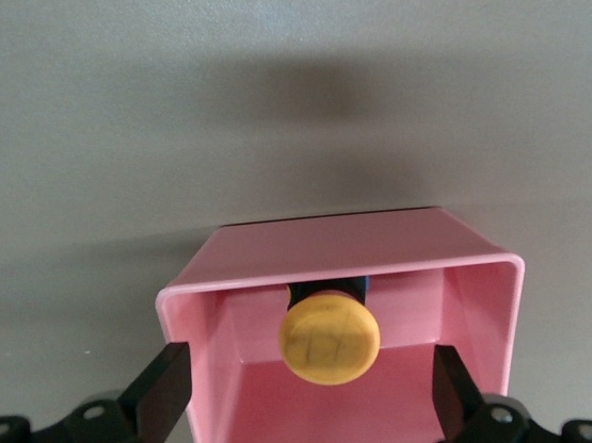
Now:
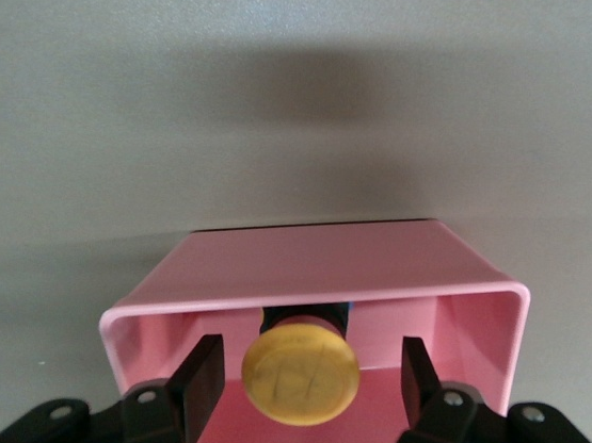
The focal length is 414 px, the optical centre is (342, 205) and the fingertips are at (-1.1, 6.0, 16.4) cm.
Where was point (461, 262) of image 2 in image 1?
[462, 240]
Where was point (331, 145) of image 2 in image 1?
[342, 143]
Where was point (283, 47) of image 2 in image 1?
[298, 58]
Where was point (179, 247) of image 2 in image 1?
[213, 238]
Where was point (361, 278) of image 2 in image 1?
[376, 256]
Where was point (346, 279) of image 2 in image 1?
[362, 257]
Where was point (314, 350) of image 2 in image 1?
[340, 316]
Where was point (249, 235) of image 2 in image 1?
[273, 226]
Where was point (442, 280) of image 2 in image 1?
[445, 255]
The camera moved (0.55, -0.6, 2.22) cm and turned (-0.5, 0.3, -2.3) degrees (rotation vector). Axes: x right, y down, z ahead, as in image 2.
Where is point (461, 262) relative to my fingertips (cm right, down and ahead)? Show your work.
Match in image 1: (462, 240)
Lens distortion: small
Without the rotation = (462, 240) rotated by (0.5, -0.3, 2.3) degrees = (458, 241)
Parallax in y = 241 − 262 = -21 px
Pixels from centre = 241 − 205 = 36 px
Depth = (focal length × move down − pixels from centre × move ahead) ÷ parallax = (414 × (-0.6) − 36 × 2.22) ÷ (-21) = (-248.4 − 79.92) ÷ (-21) = -328.32 ÷ (-21) = 15.6 cm
Right of the camera = (x − centre x) × depth ÷ focal length = (461 − 342) × 15.6 ÷ 414 = 4.5 cm
Down from the camera = (y − centre y) × depth ÷ focal length = (262 − 205) × 15.6 ÷ 414 = 2.1 cm
Offset = (right, down, depth) − fingertips = (4.5, 2.1, 15.6) − (-1.1, 6.0, 16.4) = (5.6, -3.9, -0.8) cm
If I closed now, would that point be between the fingertips? no
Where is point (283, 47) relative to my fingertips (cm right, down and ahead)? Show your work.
Match in image 1: (298, 58)
Lens distortion: small
Without the rotation = (298, 58) rotated by (0.5, -0.3, 2.3) degrees = (302, 52)
Parallax in x = 302 − 283 = 19 px
Pixels from centre = 302 − 342 = -40 px
Depth = (focal length × move right − pixels from centre × move ahead) ÷ parallax = (414 × 0.55 − (-40) × 2.22) ÷ 19 = (227.7 − (-88.8)) ÷ 19 = 316.5 ÷ 19 = 16.7 cm
Right of the camera = (x − centre x) × depth ÷ focal length = (283 − 342) × 16.7 ÷ 414 = -2.4 cm
Down from the camera = (y − centre y) × depth ÷ focal length = (47 − 205) × 16.7 ÷ 414 = -6.4 cm
Offset = (right, down, depth) − fingertips = (-2.4, -6.4, 16.7) − (-1.1, 6.0, 16.4) = (-1.3, -12.4, 0.3) cm
If I closed now, would that point be between the fingertips? no
